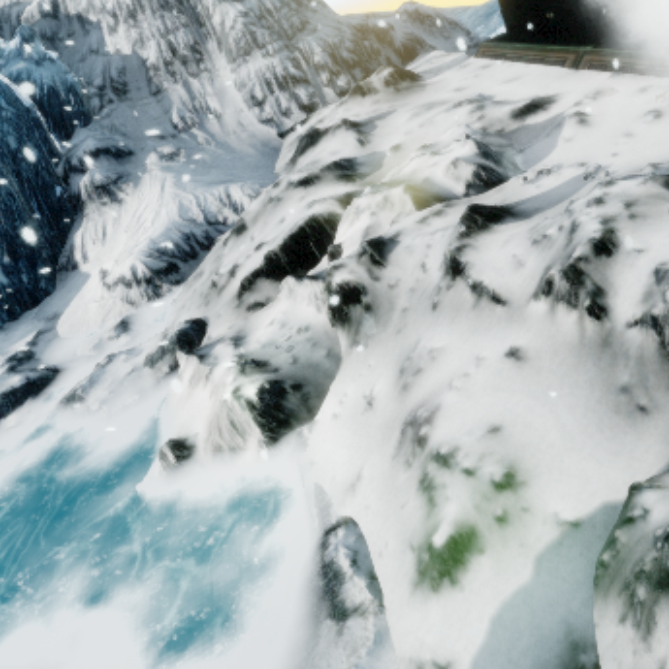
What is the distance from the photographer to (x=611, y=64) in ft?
24.5

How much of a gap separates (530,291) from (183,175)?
9304 millimetres

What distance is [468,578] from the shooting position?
3.58 m

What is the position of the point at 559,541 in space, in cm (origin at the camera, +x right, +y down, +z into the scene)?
(125, 113, 340)

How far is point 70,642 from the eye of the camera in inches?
203

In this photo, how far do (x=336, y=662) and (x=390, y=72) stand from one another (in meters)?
9.99

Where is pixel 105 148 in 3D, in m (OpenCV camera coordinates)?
(-4.43, -3.75, 12.75)

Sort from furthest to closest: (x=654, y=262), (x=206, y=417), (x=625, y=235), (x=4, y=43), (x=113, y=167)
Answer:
(x=4, y=43) → (x=113, y=167) → (x=206, y=417) → (x=625, y=235) → (x=654, y=262)

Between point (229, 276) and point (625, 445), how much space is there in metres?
5.85

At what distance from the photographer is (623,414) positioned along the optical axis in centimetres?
354

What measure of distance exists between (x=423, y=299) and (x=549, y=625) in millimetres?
2804

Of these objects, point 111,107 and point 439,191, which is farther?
point 111,107

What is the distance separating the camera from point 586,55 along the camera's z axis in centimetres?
803

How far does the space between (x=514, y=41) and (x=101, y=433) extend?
8913 millimetres

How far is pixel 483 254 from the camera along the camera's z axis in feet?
16.1

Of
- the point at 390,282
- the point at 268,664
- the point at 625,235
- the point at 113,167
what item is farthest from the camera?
the point at 113,167

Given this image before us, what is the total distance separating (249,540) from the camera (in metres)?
5.39

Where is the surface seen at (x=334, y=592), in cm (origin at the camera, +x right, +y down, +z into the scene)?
(4, 160, 415)

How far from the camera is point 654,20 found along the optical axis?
7282mm

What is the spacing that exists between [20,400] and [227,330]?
9.95 ft

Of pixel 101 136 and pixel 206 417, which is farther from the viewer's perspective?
pixel 101 136

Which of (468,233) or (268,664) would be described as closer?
(268,664)

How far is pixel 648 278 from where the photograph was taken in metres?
3.60
